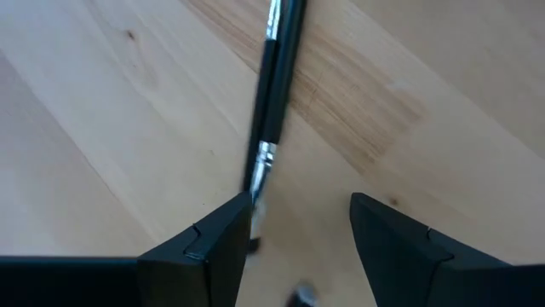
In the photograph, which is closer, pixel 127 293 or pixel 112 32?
pixel 127 293

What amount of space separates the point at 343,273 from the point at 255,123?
6.9 centimetres

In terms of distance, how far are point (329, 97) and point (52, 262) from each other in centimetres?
9.6

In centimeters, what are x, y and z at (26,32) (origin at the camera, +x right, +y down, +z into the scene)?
(-13.9, -6.9, 15.3)

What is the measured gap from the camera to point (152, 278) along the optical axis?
0.122 ft

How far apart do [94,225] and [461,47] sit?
182mm

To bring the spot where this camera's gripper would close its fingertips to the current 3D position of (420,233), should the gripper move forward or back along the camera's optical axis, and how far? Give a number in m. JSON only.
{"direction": "back", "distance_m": 0.038}

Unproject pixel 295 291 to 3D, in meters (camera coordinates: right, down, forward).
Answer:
(0.008, 0.056, 0.114)

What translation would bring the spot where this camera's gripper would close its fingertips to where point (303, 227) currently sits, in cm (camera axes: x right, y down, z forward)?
(0.1, 1.0, 0.2)

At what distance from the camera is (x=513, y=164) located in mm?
92

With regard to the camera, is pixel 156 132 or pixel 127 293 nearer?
pixel 127 293

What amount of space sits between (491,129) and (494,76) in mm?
18

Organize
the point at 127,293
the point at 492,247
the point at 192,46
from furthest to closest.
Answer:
the point at 192,46, the point at 492,247, the point at 127,293

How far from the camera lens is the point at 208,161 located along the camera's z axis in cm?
12.3

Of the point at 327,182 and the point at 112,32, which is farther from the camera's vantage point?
the point at 112,32

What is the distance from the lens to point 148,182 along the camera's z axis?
0.435 ft

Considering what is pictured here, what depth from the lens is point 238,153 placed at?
11.8 cm

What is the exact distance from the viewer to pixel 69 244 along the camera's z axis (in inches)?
5.82

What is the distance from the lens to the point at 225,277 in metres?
0.071

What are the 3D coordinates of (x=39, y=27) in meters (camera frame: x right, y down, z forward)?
(-0.129, -0.070, 0.150)

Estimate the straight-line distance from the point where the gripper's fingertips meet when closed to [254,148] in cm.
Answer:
2.9

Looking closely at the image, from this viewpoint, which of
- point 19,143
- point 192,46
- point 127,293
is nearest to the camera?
point 127,293

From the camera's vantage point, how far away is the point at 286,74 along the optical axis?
10.8 centimetres

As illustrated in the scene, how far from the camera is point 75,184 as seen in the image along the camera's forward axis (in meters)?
0.146

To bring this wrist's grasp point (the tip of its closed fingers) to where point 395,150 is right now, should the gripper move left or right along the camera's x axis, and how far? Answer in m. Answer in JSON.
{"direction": "right", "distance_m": 0.035}

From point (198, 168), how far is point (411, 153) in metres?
0.088

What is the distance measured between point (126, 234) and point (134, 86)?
73mm
